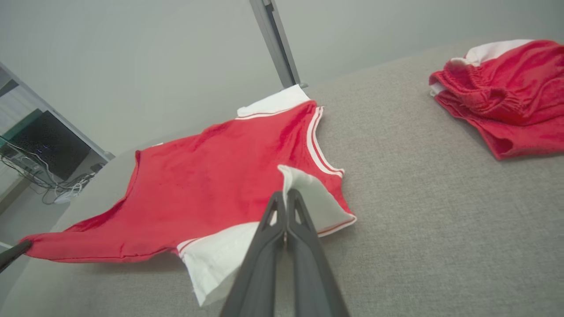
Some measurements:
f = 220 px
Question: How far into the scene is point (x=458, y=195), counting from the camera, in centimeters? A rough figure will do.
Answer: 20 cm

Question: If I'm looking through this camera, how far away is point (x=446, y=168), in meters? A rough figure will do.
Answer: 0.22 m

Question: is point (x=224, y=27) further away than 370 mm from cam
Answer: yes

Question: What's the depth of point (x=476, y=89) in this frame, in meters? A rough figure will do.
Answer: 0.24 m

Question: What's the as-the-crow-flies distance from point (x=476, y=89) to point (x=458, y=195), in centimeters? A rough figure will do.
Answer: 13 cm

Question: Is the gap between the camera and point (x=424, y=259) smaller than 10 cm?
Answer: no

